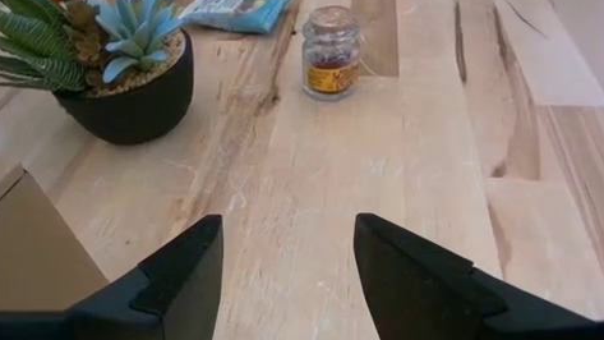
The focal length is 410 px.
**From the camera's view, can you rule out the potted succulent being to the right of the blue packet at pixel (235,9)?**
yes

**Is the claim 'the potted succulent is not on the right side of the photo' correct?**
yes

